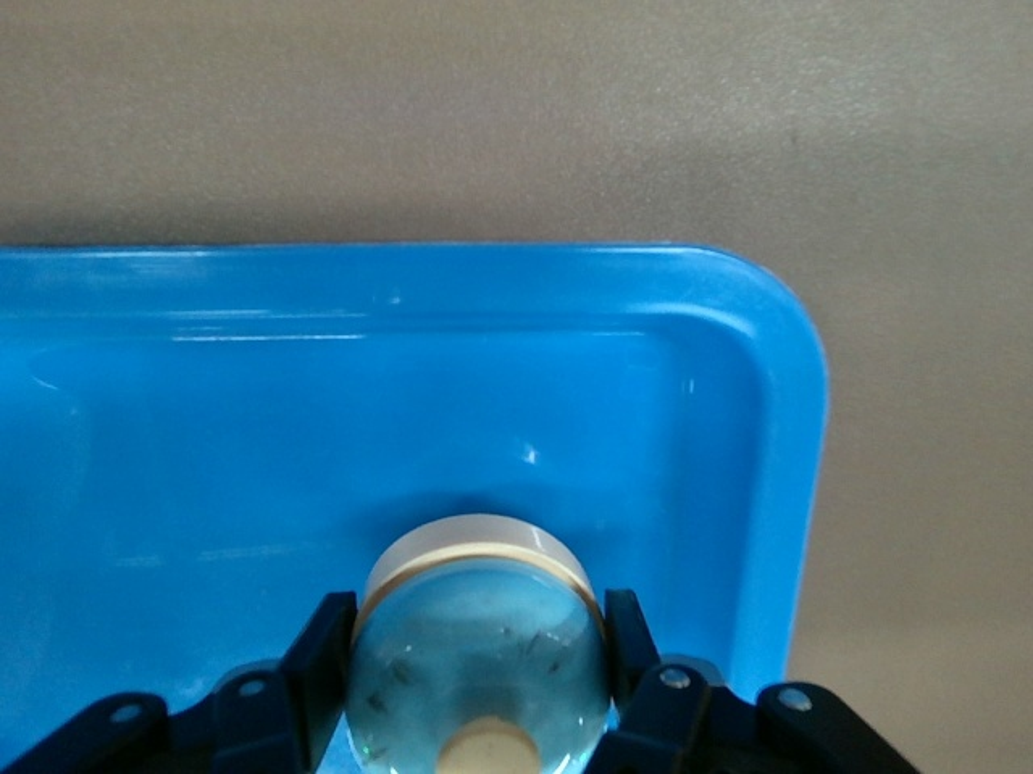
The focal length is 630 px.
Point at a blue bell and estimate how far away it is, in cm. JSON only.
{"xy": [478, 645], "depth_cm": 12.2}
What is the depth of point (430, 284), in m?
0.13
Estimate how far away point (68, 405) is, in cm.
16.1
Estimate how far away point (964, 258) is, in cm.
16.1
